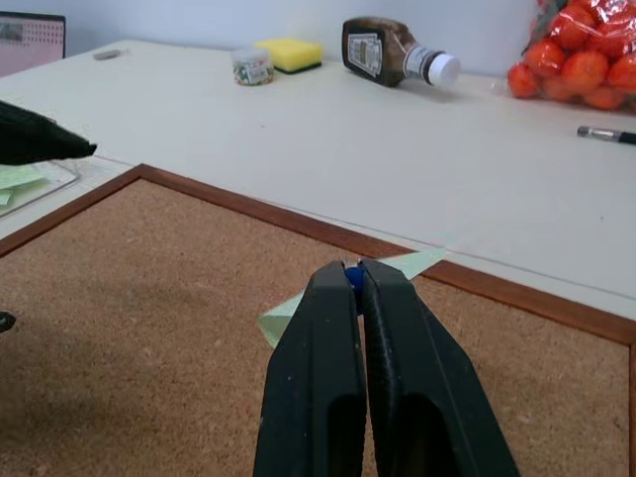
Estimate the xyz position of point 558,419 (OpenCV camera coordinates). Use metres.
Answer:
(0.100, 0.075, 0.165)

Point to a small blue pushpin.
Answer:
[352,277]

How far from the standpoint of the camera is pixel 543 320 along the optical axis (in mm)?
205

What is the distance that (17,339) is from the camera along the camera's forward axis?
0.680 feet

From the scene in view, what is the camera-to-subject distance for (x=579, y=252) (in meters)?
0.261

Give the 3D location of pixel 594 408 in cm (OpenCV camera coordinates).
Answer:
(11.6, 7.2, 16.8)

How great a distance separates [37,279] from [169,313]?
98mm

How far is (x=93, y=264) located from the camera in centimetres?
25.3

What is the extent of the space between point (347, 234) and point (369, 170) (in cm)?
11.1

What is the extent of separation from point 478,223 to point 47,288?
289 millimetres

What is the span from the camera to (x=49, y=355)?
0.652 feet

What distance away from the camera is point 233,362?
0.629 feet

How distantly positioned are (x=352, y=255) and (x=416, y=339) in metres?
0.185

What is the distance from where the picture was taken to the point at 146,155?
1.303ft

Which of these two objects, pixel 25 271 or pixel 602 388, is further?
pixel 25 271

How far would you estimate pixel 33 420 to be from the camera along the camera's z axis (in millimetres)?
171

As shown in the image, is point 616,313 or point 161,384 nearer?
point 161,384

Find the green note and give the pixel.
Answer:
[280, 315]

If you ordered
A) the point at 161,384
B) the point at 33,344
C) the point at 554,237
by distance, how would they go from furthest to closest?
the point at 554,237 → the point at 33,344 → the point at 161,384
